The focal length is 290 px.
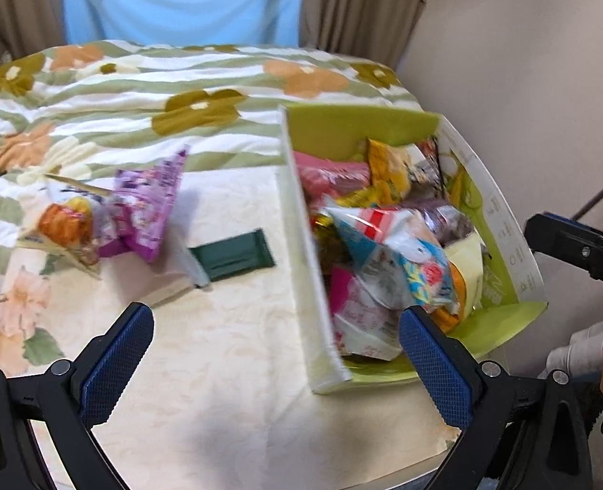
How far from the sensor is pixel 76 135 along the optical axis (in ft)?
2.07

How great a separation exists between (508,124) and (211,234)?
0.99 meters

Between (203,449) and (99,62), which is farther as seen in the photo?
(99,62)

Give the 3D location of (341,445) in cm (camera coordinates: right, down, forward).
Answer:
(4.6, 21.0, 25.2)

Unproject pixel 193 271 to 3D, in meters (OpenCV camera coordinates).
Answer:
(-0.117, 0.030, 0.304)

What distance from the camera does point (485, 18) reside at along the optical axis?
0.67 m

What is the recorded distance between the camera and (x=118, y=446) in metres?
0.20

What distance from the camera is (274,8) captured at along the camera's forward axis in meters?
1.12

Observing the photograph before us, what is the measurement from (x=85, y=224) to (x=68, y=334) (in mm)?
135

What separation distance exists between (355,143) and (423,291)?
261 mm

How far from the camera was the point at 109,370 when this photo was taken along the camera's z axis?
69 millimetres

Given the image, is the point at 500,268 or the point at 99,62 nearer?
the point at 500,268

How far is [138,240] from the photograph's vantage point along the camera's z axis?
26.4 cm

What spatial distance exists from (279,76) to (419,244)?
2.901ft

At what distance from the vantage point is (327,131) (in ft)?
1.20

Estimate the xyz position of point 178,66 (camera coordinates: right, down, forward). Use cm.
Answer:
(-43.7, -64.4, 84.9)

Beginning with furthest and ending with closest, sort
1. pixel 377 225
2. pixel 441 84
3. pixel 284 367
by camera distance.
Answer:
pixel 441 84 → pixel 284 367 → pixel 377 225

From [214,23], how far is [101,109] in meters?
0.84

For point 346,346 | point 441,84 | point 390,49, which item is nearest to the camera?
point 346,346

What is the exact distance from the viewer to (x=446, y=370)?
0.252 ft

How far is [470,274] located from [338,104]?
25.9 centimetres

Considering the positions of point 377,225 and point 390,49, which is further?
point 390,49

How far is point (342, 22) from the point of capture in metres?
1.12
